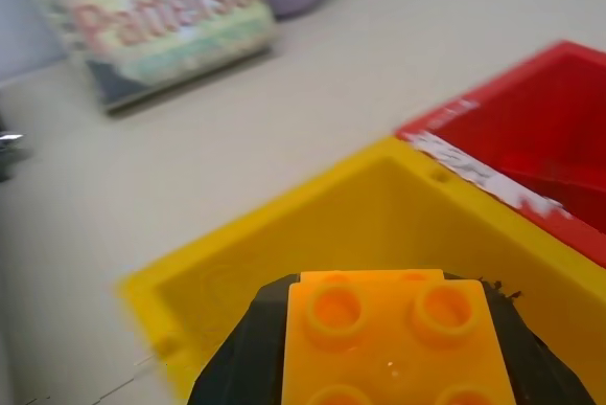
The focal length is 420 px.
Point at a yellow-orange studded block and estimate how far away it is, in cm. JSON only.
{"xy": [398, 404], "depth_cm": 6.1}
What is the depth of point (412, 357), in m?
0.065
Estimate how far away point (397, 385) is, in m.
0.063
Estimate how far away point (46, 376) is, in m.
0.201
